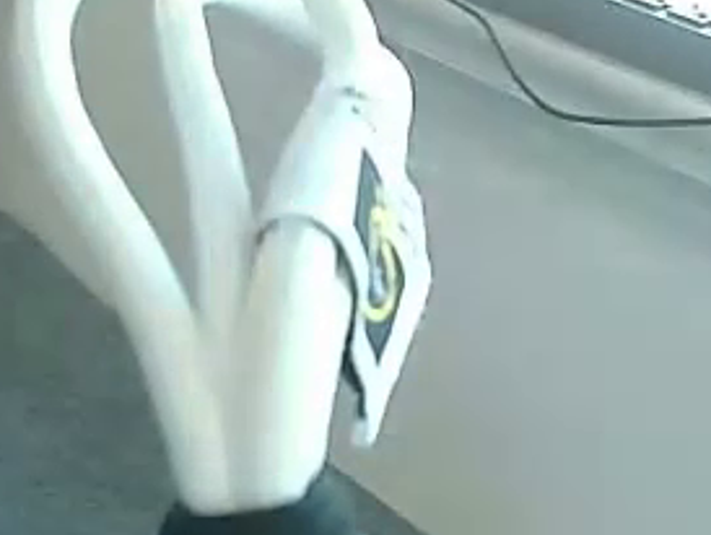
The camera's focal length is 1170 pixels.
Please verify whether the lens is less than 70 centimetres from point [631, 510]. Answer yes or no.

yes

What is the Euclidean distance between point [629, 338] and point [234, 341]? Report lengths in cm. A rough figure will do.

around 45 centimetres

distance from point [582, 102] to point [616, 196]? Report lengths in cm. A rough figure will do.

around 6 centimetres

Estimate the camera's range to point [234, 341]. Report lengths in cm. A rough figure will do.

around 9 centimetres

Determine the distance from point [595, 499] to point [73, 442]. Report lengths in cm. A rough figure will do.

around 27 centimetres

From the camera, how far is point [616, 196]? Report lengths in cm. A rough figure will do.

around 52 centimetres

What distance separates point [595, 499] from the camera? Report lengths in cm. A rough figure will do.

around 55 centimetres

